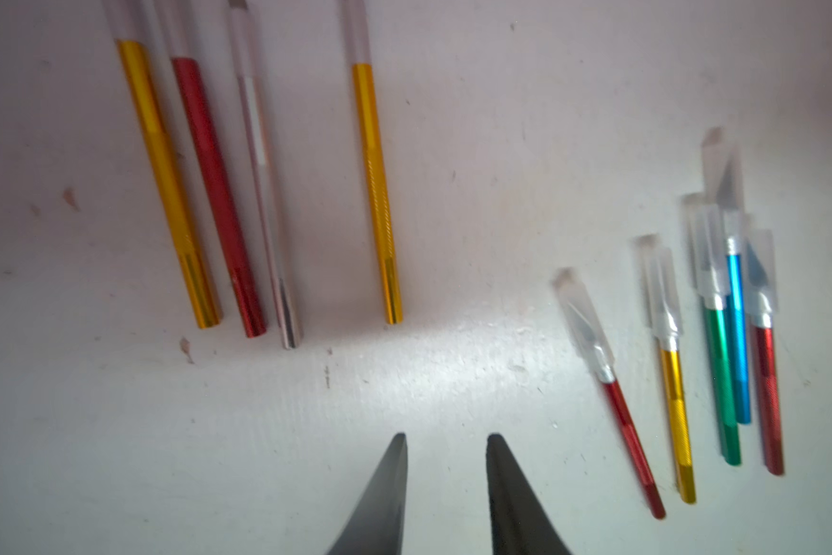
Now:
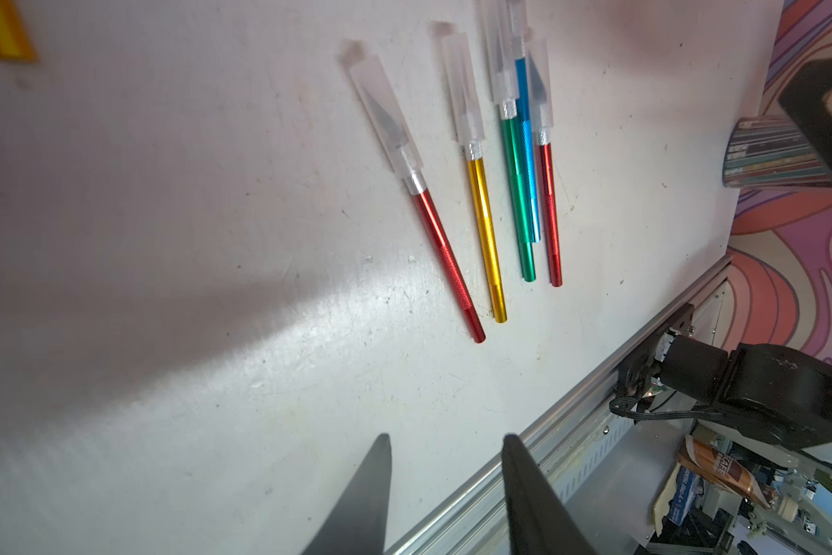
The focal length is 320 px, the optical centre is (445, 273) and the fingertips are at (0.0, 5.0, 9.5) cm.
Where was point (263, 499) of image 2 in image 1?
out of view
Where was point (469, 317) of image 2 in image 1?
[648, 492]
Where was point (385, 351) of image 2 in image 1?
[557, 503]
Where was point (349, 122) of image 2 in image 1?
[553, 325]
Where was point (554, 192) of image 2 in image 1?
[776, 374]
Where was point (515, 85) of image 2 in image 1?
[726, 280]
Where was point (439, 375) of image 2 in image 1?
[608, 539]
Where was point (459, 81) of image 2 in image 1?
[658, 285]
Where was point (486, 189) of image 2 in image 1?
[681, 376]
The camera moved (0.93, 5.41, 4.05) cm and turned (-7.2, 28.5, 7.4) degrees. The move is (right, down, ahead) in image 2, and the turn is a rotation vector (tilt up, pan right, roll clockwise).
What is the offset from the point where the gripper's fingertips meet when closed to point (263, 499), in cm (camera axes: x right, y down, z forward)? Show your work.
Match in image 1: out of view, so can't triangulate
Depth ≈ 13.3 cm
Right of the camera ≈ -7.6 cm
Down from the camera ≈ 8.9 cm
From the fingertips = (right, down, depth) - fingertips = (-7.6, 8.9, 13.3) - (0.0, 5.0, 9.5) = (-7.6, 3.9, 3.8) cm
Between the fingers? no
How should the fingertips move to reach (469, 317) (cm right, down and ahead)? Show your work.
Match in image 1: (648, 492)
Lens distortion: small, but non-square pixels can throw off triangulation
Depth ≈ 17.8 cm
Right of the camera ≈ 1.3 cm
Down from the camera ≈ 2.3 cm
From the fingertips = (right, down, depth) - fingertips = (1.3, 2.3, 17.8) - (0.0, 5.0, 9.5) = (1.3, -2.7, 8.3) cm
Between the fingers? no
